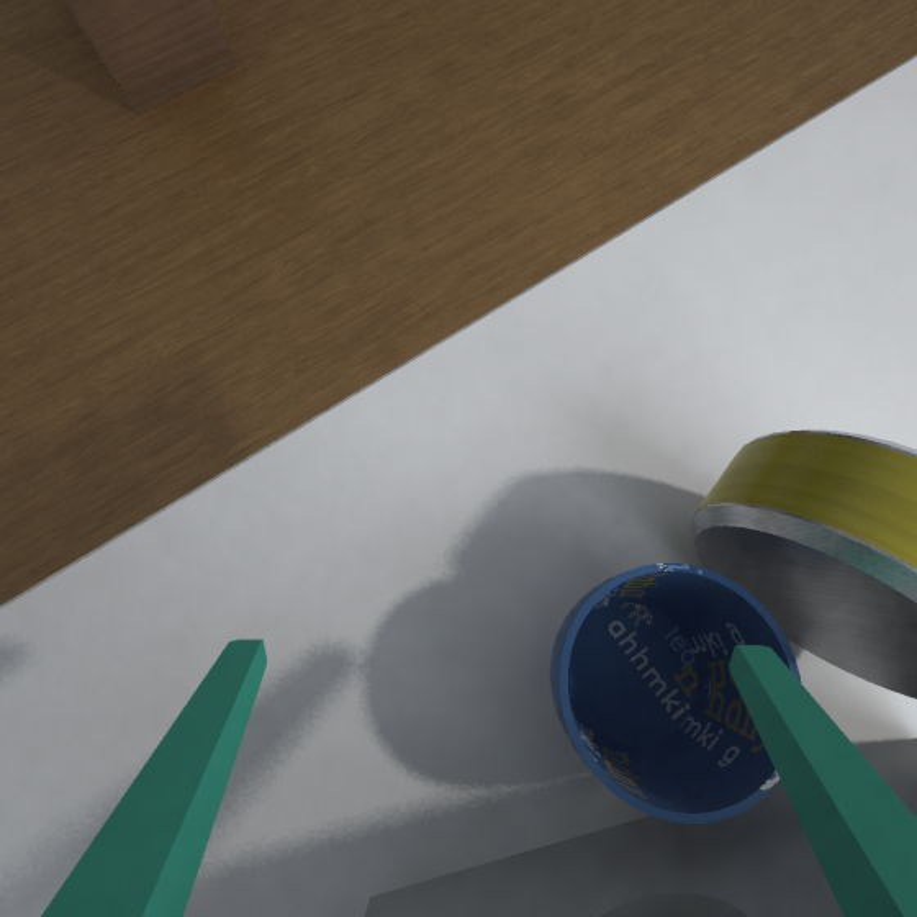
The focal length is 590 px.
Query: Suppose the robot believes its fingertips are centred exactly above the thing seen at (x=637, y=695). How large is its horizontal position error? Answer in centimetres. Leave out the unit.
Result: 5.1
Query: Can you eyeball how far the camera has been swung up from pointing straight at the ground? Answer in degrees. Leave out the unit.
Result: 16
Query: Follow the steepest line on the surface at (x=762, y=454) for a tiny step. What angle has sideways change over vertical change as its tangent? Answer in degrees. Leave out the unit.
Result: 17
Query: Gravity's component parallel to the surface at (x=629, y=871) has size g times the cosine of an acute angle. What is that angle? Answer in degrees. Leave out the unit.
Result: 0
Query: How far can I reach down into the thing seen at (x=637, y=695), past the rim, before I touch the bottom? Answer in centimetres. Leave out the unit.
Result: 4.5
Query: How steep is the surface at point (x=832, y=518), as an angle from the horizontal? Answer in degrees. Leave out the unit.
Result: 38
